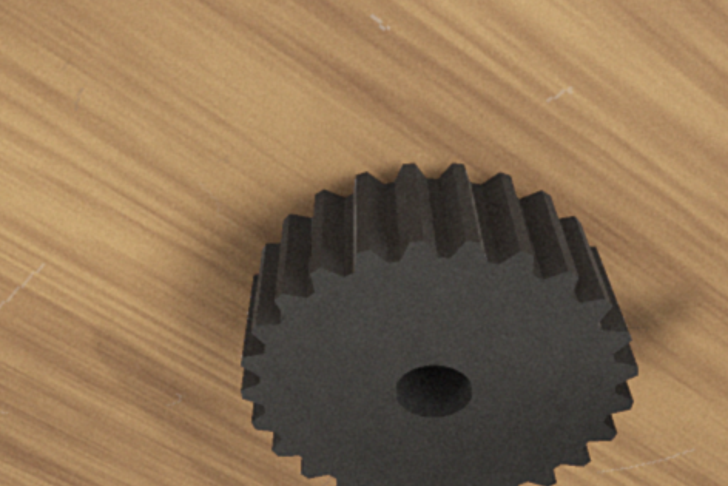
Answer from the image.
distance camera to the gear at column 435, row 313 (m): 0.097
the gear at column 435, row 313 L-R distance from jaws (m): 0.008 right
